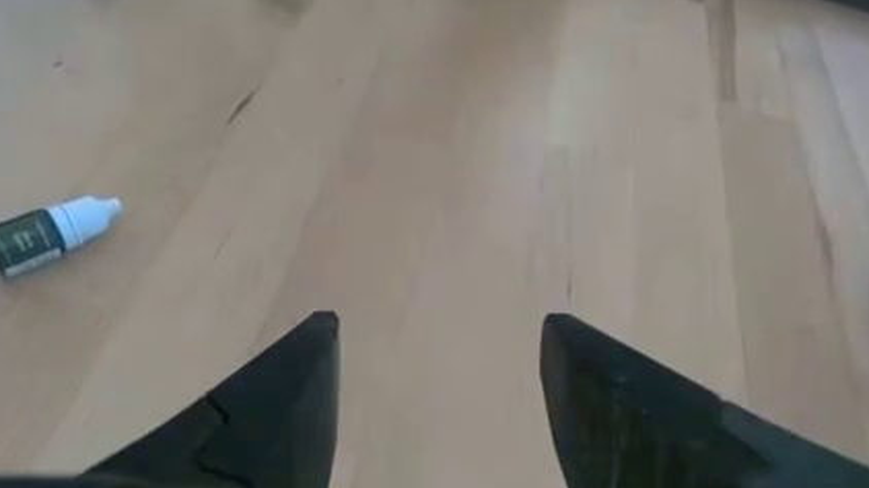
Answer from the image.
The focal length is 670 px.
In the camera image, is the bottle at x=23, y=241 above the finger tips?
Yes
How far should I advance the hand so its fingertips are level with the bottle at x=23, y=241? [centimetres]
About 12.1 cm
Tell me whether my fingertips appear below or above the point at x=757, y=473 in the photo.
Above
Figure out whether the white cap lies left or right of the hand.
Left
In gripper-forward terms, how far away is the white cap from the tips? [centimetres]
About 13.5 cm
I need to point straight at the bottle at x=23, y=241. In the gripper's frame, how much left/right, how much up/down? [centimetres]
Left 13.3 cm, then down 2.2 cm
